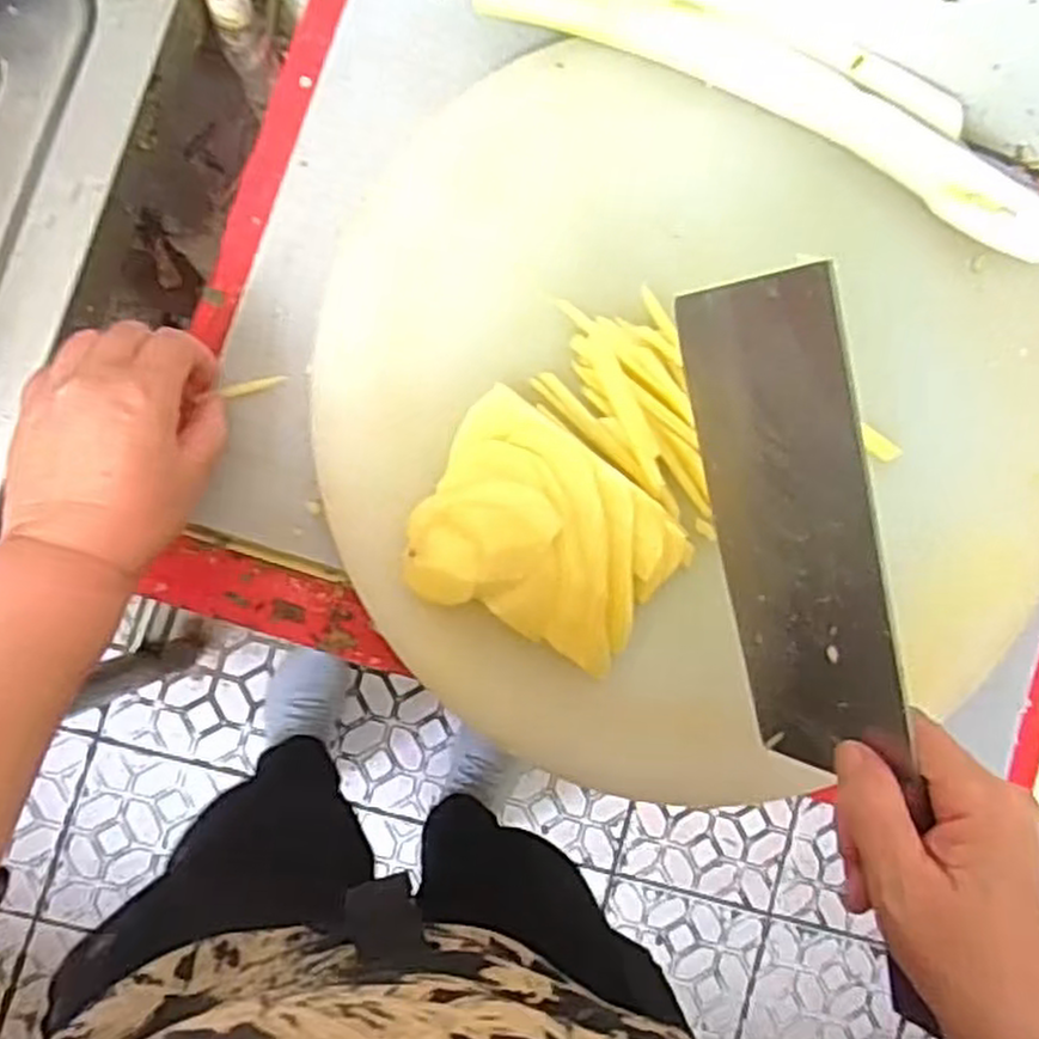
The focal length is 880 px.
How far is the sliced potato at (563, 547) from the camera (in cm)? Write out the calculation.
Endpoints: (464, 414), (678, 572)
Physical span ≈ 13.2 cm
Apparent span = √((678 - 464)² + (572 - 414)²) = 266 px
Depth = focal length · physical span / apparent span = 880 · 13.2 / 266 = 43.7 cm
